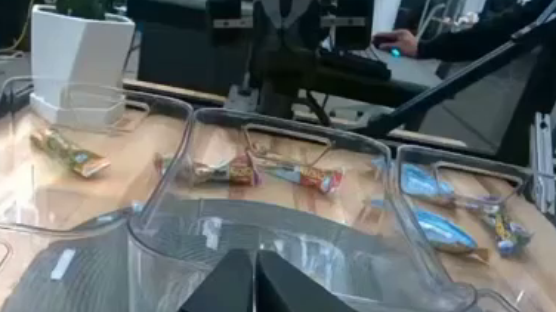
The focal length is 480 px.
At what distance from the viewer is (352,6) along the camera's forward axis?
59.3 centimetres

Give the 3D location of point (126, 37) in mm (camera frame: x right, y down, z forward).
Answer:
(-210, -164, 651)

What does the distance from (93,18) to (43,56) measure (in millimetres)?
86

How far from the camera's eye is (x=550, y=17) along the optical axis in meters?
0.71

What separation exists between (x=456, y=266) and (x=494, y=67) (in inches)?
15.48

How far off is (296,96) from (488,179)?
0.32m

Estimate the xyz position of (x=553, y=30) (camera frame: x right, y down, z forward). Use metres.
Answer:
(0.364, -0.166, 0.708)

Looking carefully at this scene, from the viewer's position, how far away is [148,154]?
0.60 meters

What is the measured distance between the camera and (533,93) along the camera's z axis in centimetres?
74.8

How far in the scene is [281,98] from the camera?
73.7 cm

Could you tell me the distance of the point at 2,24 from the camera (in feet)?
11.42

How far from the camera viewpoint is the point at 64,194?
1.517 ft

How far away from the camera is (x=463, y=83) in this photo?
0.80 meters

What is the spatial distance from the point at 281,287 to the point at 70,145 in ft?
1.75

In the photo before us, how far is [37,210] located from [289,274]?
40.9 cm

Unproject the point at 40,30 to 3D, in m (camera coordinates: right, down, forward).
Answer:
(-0.314, -0.167, 0.606)

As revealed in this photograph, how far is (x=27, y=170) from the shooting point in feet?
1.61

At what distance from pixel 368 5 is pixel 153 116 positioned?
351 mm
